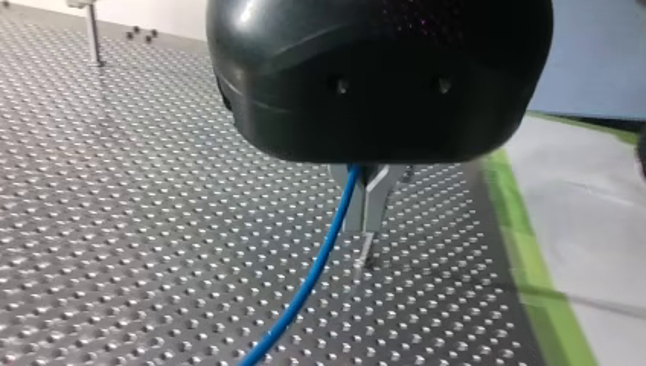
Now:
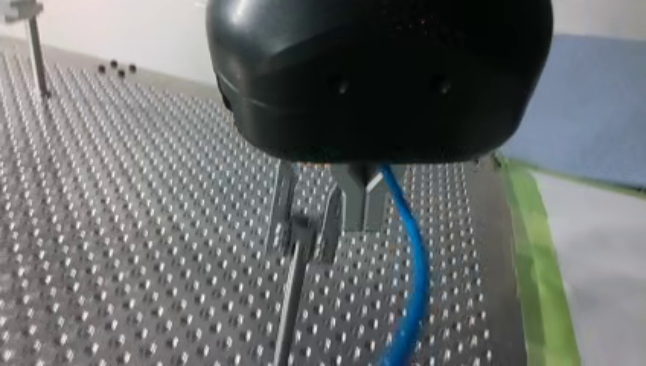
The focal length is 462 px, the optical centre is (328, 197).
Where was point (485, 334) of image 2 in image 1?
[474, 219]
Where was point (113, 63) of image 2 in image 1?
[136, 29]
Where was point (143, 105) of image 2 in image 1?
[184, 70]
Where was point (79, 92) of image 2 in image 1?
[125, 60]
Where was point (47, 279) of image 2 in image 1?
[195, 207]
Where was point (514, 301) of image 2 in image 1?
[488, 198]
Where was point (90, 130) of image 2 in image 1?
[155, 95]
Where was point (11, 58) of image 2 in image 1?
[48, 31]
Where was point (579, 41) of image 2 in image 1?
out of view
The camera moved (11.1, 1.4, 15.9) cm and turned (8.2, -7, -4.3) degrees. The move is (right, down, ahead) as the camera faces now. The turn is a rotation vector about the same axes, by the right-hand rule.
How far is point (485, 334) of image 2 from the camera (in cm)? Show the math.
In image 1: (474, 219)
Lens distortion: small
With the camera's turn undone = (474, 219) rotated by (-8.2, 7, 4.3) degrees = (538, 303)
Shift in x = 538 - 485 = 53 px
Pixels from centre = 538 - 328 = 210 px
Depth = (focal length · move right - pixels from centre · move ahead) / shift = (462 · 11.1 - 210 · 15.9) / 53 = (5128.2 - 3339) / 53 = 1789.2 / 53 = 33.8 cm
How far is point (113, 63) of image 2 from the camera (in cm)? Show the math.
In image 1: (136, 29)
Lens distortion: small
With the camera's turn undone = (136, 29) rotated by (-8.2, 7, 4.3) degrees = (215, 95)
Shift in x = 215 - 113 = 102 px
Pixels from centre = 215 - 328 = -113 px
Depth = (focal length · move right - pixels from centre · move ahead) / shift = (462 · 11.1 - (-113) · 15.9) / 102 = (5128.2 - (-1796.7)) / 102 = 6924.9 / 102 = 67.9 cm
